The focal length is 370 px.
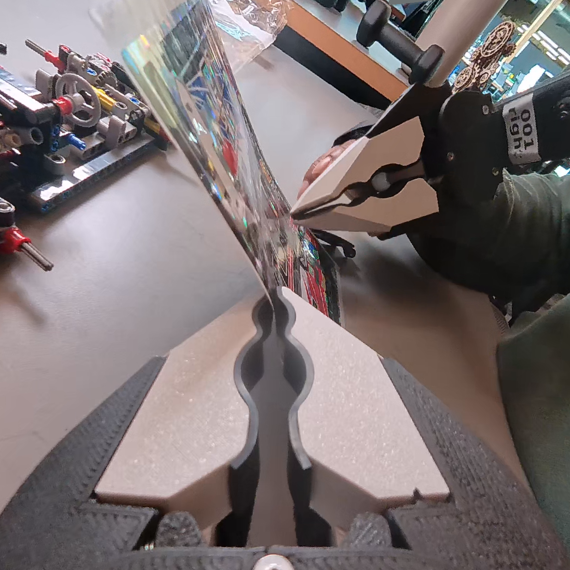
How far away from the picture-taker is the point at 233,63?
48.9 centimetres

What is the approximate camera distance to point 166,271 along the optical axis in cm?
21.7

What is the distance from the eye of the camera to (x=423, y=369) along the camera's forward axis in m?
0.280

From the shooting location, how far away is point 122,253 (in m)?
0.210

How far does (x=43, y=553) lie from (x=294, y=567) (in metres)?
0.038

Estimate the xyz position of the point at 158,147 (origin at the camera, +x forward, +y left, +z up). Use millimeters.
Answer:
(294, 97, 102)

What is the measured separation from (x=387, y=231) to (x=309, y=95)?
16.80 inches

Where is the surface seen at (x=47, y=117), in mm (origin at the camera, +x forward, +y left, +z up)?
(178, 110, 75)

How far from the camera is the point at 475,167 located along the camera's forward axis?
267 mm

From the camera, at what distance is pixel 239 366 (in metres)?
0.092

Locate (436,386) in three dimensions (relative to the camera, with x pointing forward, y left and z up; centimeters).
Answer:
(27.4, -11.3, -7.8)

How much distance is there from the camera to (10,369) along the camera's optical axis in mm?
141

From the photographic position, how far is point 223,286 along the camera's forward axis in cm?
23.2

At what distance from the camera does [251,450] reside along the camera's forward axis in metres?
0.069
